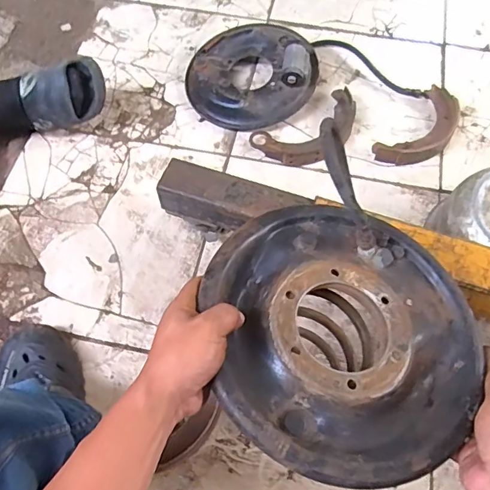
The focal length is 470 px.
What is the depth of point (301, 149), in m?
0.927
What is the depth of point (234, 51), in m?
0.944
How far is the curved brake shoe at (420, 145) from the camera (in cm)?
94.7
